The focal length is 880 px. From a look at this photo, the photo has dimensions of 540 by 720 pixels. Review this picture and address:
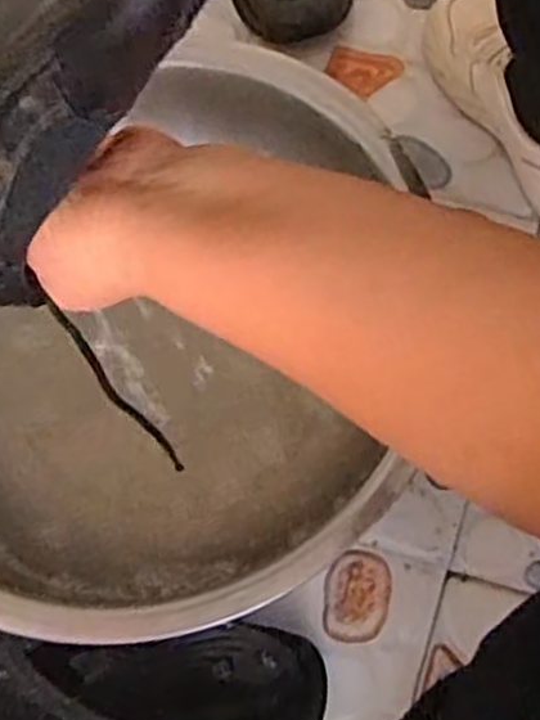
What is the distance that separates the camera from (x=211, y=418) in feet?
2.070

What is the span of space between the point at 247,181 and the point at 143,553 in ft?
1.147

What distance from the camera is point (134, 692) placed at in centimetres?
57.4

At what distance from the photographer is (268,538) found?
0.596 meters

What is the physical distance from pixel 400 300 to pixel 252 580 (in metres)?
0.299

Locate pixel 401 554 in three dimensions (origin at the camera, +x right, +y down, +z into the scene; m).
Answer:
(0.098, 0.142, 0.631)

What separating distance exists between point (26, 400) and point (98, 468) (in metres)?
0.071

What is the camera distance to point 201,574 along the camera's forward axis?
22.89 inches

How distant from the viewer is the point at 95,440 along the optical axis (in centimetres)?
64.1

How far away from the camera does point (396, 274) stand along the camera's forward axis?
27.7 centimetres

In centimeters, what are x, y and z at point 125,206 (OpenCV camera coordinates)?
(-4.9, -5.4, 32.5)

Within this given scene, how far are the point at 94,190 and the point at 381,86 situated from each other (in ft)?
1.694

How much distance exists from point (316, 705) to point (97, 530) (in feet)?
0.614

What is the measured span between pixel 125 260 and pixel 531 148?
1.408 ft

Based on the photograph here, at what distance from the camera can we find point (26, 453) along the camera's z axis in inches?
25.19

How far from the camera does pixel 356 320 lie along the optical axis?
277 millimetres

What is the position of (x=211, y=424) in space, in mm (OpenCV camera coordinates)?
(-38, 46, 630)

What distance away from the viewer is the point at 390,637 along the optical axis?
0.616 meters
